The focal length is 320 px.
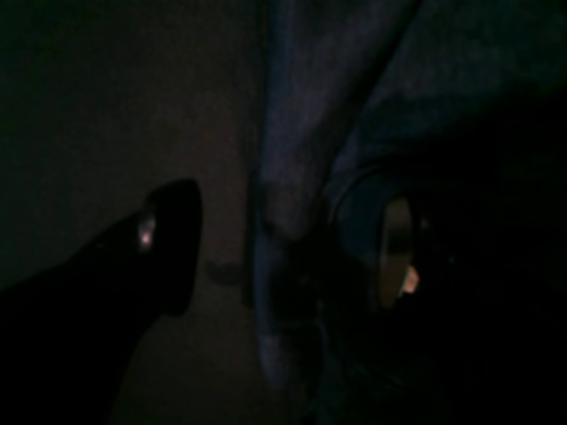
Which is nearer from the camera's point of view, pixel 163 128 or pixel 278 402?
pixel 163 128

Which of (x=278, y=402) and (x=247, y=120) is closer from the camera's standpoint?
(x=247, y=120)

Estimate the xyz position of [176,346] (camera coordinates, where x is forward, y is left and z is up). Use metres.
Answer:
(0.181, 0.061, -0.077)

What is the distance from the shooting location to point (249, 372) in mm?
178

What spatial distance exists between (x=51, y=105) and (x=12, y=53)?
2.4 centimetres

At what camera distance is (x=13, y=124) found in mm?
143

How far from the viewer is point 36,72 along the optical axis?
13.2cm

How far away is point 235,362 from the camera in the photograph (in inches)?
6.99

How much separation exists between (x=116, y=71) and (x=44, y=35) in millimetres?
32

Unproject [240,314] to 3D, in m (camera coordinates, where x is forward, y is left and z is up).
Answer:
(0.163, 0.022, -0.052)

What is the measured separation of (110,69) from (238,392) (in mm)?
178

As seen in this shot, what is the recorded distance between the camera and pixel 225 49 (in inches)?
4.61

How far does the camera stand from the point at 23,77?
0.133 metres

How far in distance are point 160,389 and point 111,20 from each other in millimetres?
199

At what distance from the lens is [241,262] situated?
148mm

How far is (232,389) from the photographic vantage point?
187 millimetres

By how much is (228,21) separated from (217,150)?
46mm

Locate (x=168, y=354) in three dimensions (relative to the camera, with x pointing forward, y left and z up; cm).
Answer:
(18.5, 6.7, -8.2)

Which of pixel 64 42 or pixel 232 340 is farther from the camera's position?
pixel 232 340

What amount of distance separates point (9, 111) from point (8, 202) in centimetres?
4.8

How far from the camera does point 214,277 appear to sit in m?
0.156
